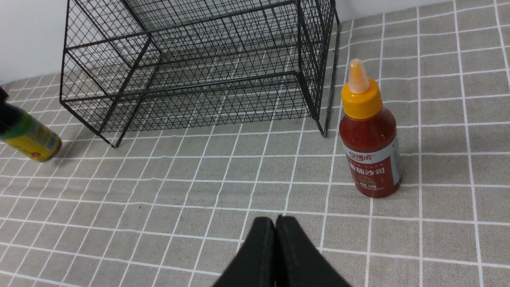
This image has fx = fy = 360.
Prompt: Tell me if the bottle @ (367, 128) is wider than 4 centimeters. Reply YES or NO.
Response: YES

